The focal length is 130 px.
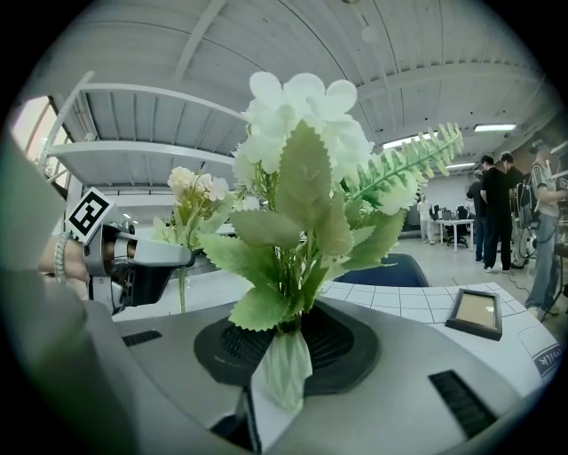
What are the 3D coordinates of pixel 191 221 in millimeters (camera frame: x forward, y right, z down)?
(172, -139, -10)

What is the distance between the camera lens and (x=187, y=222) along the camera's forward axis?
0.557 feet

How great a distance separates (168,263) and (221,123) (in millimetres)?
1227

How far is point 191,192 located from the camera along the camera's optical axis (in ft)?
0.58

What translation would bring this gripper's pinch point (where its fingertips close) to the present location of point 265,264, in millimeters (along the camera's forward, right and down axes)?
(-18, -7, -29)

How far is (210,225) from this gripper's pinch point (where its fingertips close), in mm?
166

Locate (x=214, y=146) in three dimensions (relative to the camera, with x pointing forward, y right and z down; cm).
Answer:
(113.9, -73.2, -83.6)

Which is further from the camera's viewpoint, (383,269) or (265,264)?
(383,269)

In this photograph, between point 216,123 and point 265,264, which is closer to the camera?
point 265,264

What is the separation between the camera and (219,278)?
0.92 m

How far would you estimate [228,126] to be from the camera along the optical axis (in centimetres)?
92.2

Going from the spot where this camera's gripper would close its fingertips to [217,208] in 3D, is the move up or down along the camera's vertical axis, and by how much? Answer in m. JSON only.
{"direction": "up", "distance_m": 0.089}

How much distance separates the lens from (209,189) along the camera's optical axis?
0.678ft

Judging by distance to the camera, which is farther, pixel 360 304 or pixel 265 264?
pixel 360 304

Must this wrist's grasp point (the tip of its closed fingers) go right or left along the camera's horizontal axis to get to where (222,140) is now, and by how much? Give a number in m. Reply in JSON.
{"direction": "left", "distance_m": 0.613}

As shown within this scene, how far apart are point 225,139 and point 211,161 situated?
0.60m

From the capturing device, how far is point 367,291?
0.34m

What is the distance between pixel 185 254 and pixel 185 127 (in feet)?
4.23

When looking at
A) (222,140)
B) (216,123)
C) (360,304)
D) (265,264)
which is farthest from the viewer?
(222,140)

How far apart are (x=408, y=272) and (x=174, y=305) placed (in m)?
0.93

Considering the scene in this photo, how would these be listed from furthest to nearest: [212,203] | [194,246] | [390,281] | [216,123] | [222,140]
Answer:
1. [222,140]
2. [216,123]
3. [390,281]
4. [212,203]
5. [194,246]

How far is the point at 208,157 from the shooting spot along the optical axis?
2.219 feet

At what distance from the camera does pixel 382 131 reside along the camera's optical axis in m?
2.21

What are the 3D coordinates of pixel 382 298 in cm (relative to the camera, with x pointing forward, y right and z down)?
(29.1, 25.6, 18.6)

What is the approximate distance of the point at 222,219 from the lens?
0.22 m

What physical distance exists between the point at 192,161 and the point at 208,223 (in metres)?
0.77

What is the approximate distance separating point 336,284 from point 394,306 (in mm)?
215
